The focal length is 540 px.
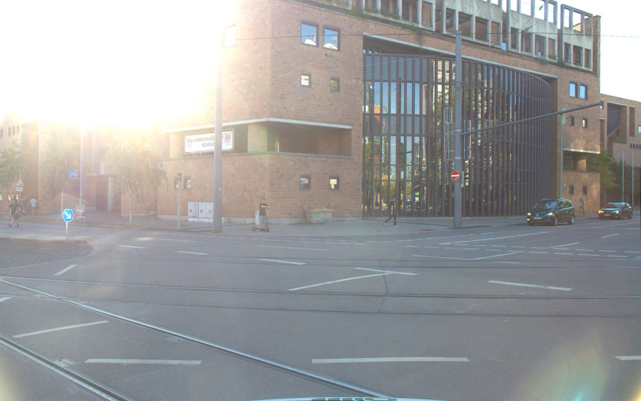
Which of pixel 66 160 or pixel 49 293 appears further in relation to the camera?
pixel 66 160

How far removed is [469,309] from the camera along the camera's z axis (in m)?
7.59

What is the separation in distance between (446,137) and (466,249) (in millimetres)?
19153

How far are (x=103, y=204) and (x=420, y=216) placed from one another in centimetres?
3412

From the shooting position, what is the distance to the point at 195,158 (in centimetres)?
3953

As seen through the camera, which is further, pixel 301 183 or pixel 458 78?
pixel 301 183

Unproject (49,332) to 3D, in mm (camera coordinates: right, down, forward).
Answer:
(-3182, 1477, 6200)

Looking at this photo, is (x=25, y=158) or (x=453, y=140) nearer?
(x=453, y=140)

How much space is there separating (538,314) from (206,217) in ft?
108

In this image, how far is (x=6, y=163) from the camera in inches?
1865

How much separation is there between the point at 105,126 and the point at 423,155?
3098 centimetres

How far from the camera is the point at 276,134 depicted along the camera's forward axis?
4216 cm

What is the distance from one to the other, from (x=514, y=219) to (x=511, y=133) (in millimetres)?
7951

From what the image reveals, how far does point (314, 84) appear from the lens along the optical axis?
1453 inches

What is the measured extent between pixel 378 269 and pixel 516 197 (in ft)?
119

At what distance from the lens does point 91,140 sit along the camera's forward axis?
2187 inches

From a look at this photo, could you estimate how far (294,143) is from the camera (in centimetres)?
4302

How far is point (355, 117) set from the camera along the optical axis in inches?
1529

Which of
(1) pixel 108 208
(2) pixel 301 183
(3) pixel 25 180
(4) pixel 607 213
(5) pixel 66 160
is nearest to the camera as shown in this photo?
(2) pixel 301 183

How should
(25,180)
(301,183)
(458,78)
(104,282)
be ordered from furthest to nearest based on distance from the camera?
(25,180)
(301,183)
(458,78)
(104,282)

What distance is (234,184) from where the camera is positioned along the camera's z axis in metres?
36.8

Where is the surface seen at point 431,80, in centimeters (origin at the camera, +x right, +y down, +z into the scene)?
(794, -835, 4052)

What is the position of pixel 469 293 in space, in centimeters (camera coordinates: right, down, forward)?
(235, 150, 885)
